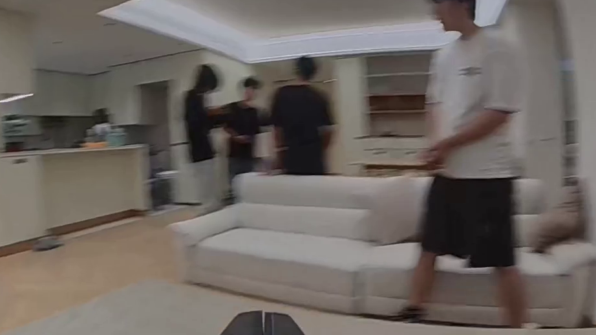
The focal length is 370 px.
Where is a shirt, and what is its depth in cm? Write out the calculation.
Position in the image: (300, 108)
Endpoints: (301, 84), (301, 174)
Size in the image = 174 - 84 = 90 px
True size ≈ 71.0 cm
Depth = focal length * true size / size in the image = 370 * 71.0 / 90 = 291.9 cm
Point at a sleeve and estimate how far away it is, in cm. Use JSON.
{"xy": [502, 77], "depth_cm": 118.7}
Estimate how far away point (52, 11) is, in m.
3.113
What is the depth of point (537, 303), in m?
1.476
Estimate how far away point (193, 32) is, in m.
4.816
